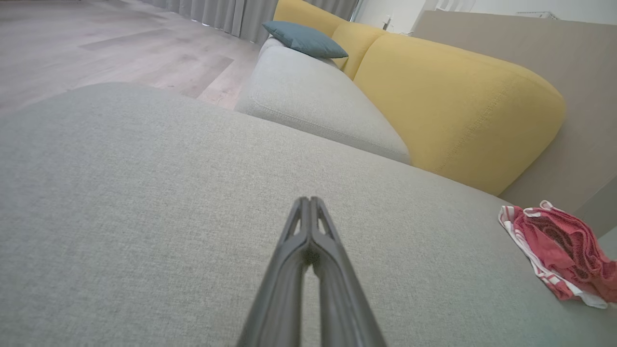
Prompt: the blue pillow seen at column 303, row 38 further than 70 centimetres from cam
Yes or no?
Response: yes

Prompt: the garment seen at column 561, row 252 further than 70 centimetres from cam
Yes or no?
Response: no

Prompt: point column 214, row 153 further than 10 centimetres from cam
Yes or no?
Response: yes

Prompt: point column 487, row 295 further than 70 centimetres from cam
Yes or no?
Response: no

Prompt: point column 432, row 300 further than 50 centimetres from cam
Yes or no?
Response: no

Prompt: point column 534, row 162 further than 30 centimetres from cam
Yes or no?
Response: yes

